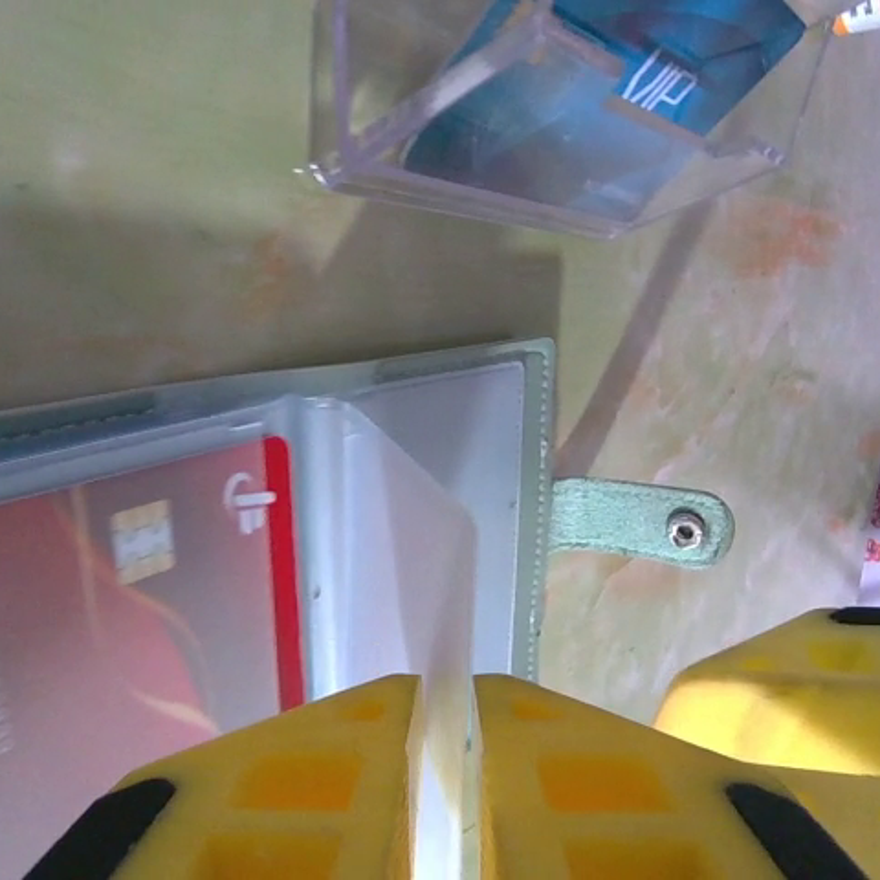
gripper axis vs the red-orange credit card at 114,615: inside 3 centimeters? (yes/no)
No.
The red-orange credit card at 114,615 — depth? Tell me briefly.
That's 10.1 centimeters.
